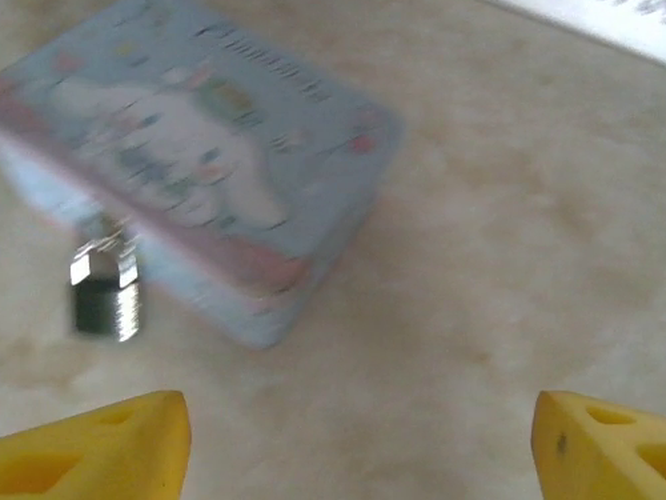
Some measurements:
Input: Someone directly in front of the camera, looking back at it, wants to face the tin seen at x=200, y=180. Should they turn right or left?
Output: right
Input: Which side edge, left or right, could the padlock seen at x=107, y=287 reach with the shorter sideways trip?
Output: left
